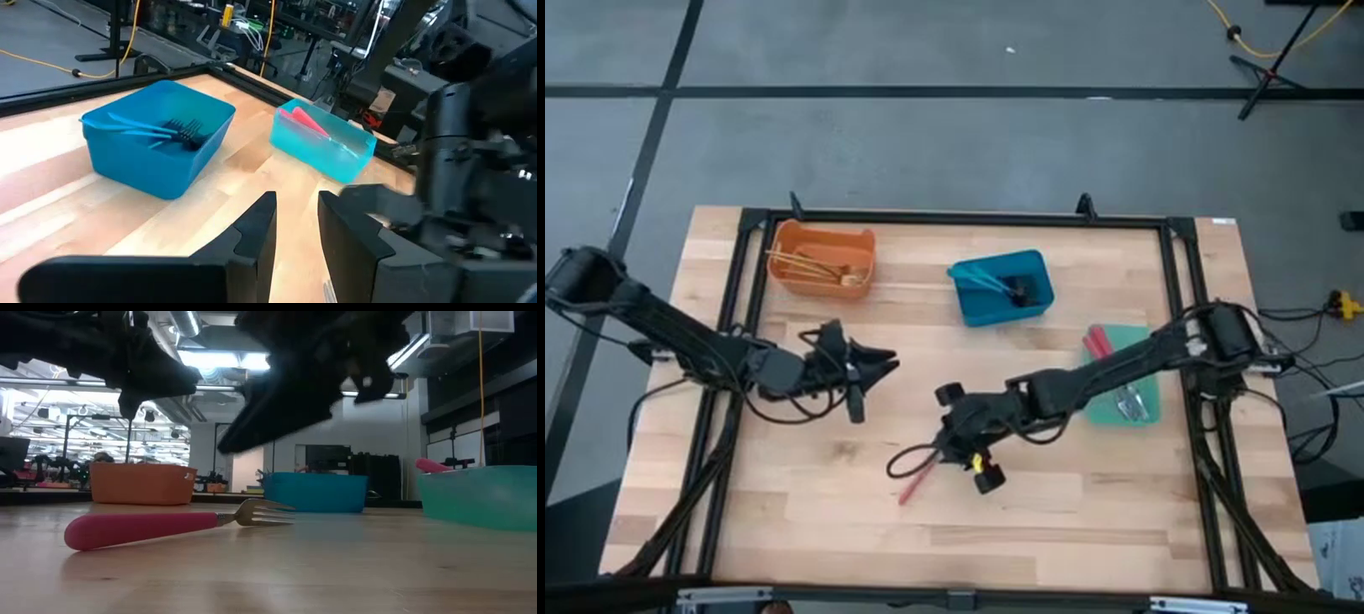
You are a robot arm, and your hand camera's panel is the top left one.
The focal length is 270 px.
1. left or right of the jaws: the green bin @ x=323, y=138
Right.
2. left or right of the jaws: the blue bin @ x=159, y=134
Left.
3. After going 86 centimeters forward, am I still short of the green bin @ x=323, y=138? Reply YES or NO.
NO.
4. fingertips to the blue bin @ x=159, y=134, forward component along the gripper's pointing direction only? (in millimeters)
Roughly 253 millimeters.
